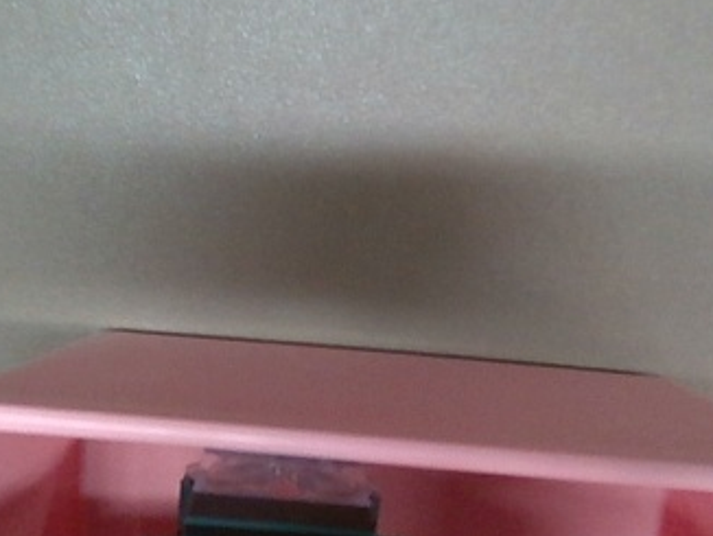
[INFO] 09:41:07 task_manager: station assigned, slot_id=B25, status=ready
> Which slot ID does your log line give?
The slot ID in the log is B25.
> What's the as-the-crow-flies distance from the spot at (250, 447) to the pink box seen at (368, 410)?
Just about 2.3 cm.
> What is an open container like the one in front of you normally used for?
Holding or storing things
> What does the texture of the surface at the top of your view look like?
It looks finely speckled or grainy, with a slight sheen in places.
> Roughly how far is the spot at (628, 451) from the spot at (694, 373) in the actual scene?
Roughly 7.3 cm.
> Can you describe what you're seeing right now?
I see part of an open pink box-like object against a greyish-beige surface with a soft shadow on it, and a dark item with a translucent top inside the pink object.
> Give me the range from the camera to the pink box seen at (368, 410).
13.0 cm or so.
